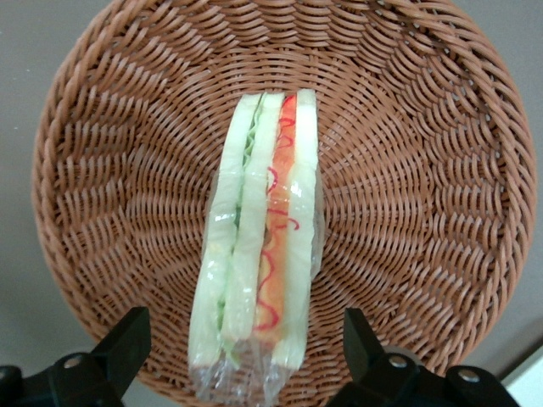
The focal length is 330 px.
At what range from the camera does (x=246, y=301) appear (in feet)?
0.439

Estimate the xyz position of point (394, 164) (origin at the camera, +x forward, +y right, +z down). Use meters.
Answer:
(0.221, 0.081, -0.029)

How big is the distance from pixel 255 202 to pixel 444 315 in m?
0.149

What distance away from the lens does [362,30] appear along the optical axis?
182 millimetres

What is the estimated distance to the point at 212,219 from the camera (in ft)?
0.501

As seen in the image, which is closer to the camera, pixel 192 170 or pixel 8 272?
pixel 192 170

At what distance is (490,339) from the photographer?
0.260 metres

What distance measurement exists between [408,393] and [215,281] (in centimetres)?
8.1

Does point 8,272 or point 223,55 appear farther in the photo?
point 8,272

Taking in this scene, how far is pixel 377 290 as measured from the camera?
242 mm

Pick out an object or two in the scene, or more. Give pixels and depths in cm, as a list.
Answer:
- sandwich (259,246): 14.4 cm
- basket (441,169): 21.3 cm

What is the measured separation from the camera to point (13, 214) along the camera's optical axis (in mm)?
263

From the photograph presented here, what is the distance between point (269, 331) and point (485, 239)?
0.470ft

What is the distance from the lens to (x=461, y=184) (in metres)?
0.203

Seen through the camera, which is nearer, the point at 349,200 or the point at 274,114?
the point at 274,114

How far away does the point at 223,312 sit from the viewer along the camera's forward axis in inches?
5.26

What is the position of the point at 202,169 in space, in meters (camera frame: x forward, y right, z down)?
(0.225, -0.049, -0.027)

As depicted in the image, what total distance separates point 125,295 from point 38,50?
185 millimetres
